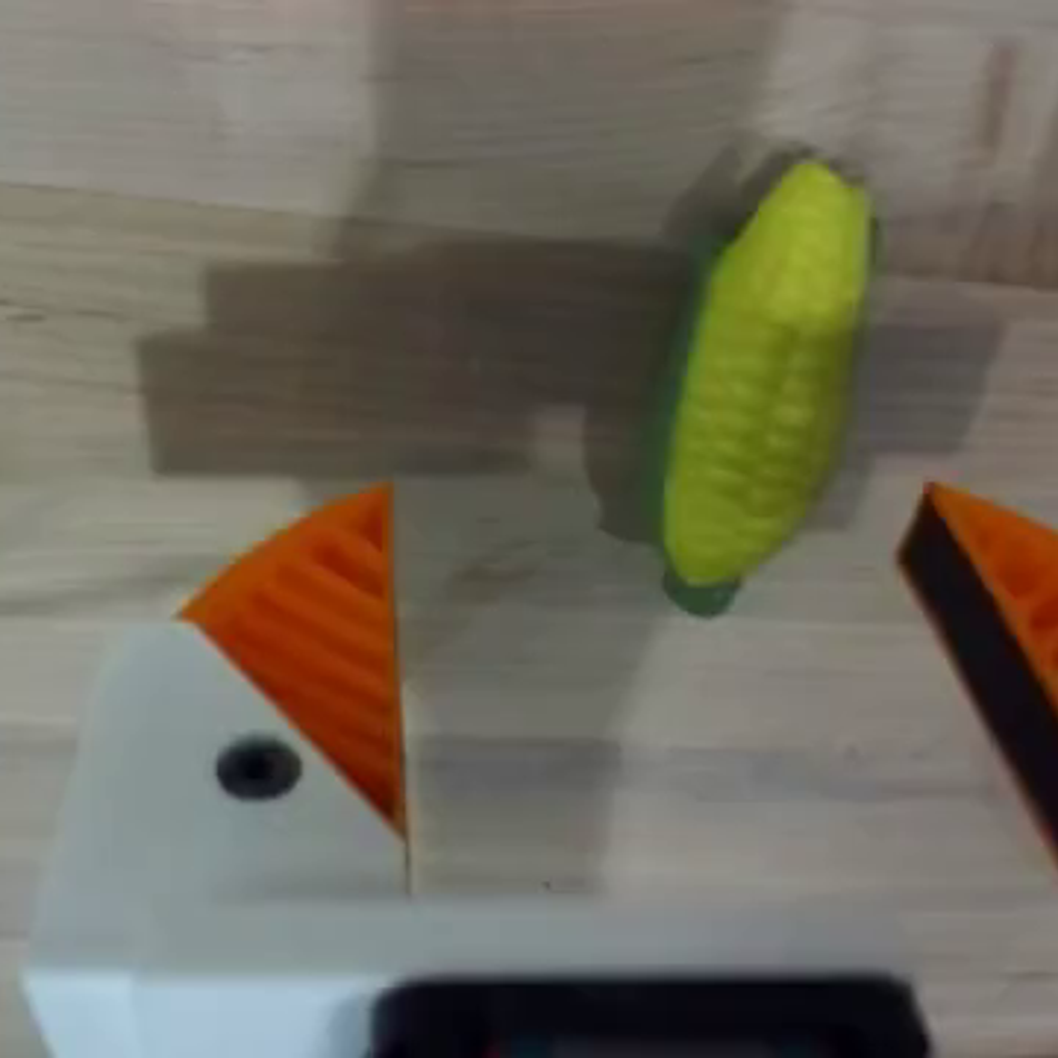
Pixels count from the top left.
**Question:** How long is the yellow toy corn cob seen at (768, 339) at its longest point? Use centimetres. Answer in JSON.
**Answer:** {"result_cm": 9.3}

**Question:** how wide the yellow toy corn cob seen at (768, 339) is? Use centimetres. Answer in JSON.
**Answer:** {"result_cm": 3.2}

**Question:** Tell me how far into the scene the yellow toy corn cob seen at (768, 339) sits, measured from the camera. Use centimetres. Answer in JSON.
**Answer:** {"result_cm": 19.5}

